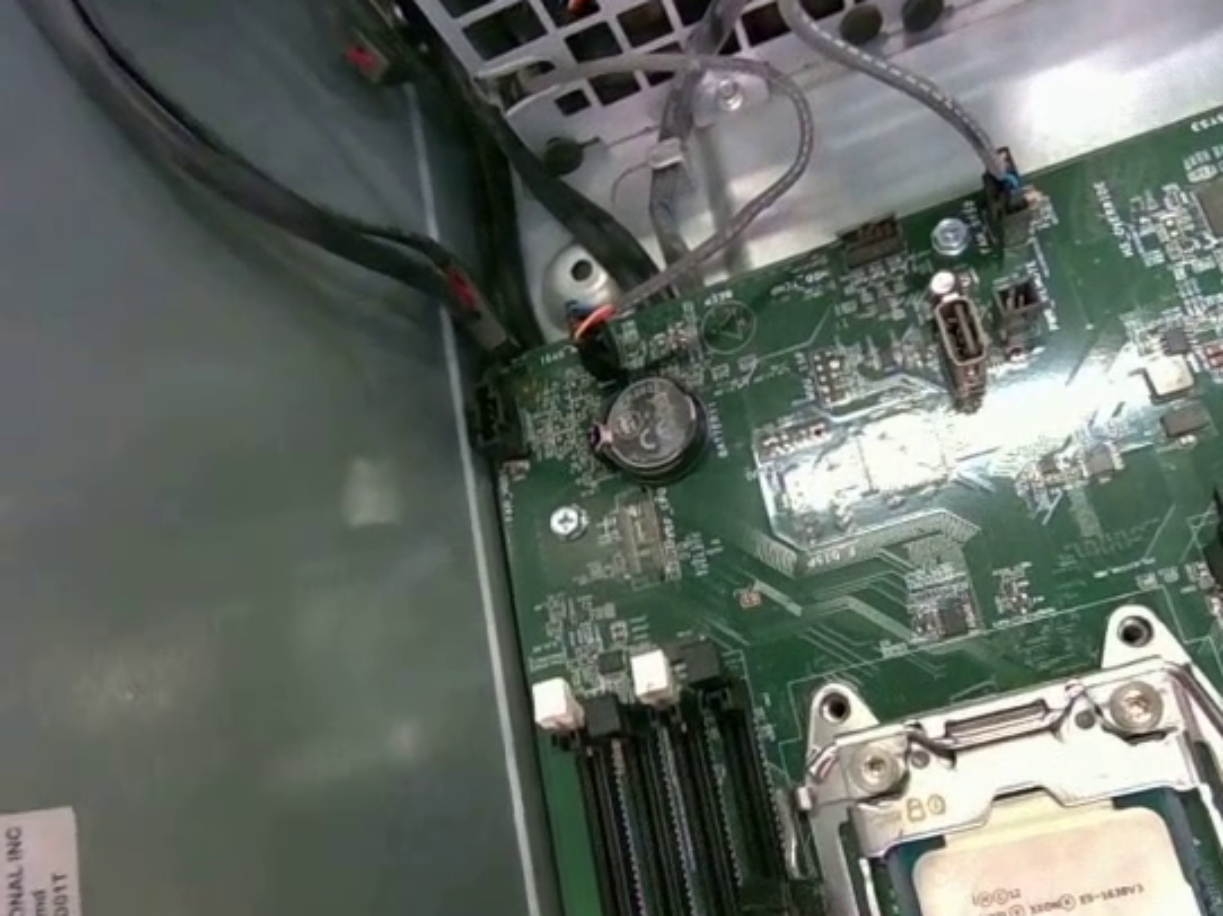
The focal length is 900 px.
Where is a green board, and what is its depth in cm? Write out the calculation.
Position in the image: (905, 547)
Endpoints: (935, 208), (1088, 666)
Size in pixels = √((1088 − 935)² + (666 − 208)²) = 483 px
Real size ≈ 9.8 cm
Depth = focal length × real size / size in pixels = 900 × 9.8 / 483 = 18.3 cm
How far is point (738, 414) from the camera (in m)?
0.189
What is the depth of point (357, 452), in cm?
15.9
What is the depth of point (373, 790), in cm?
13.7
